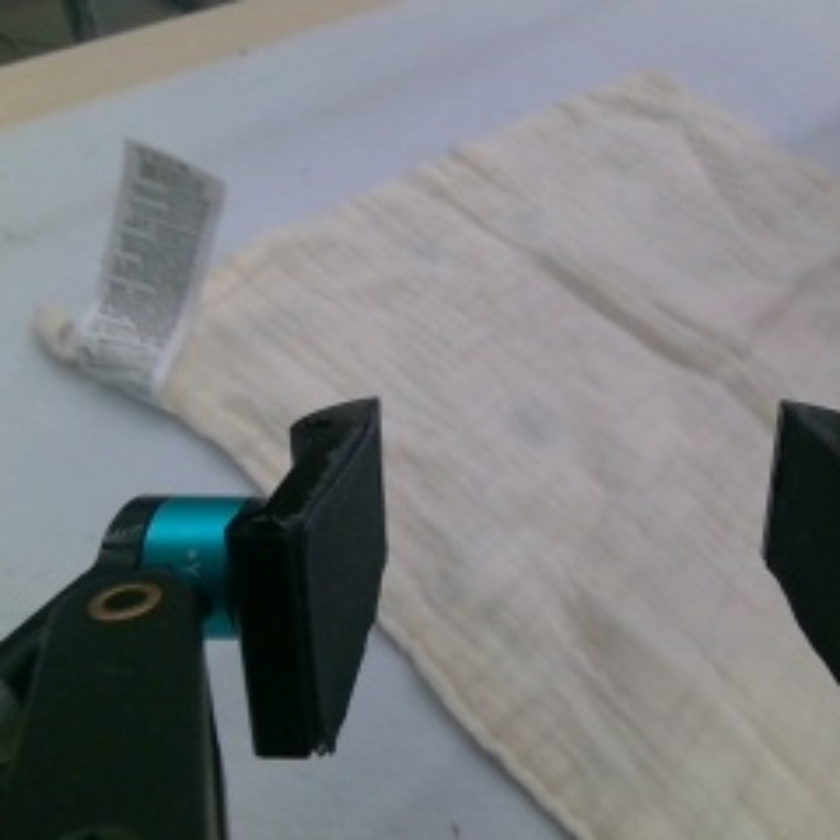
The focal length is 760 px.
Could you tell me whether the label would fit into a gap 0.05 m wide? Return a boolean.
true
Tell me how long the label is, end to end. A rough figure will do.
0.07 m
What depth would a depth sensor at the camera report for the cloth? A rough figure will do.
0.28 m
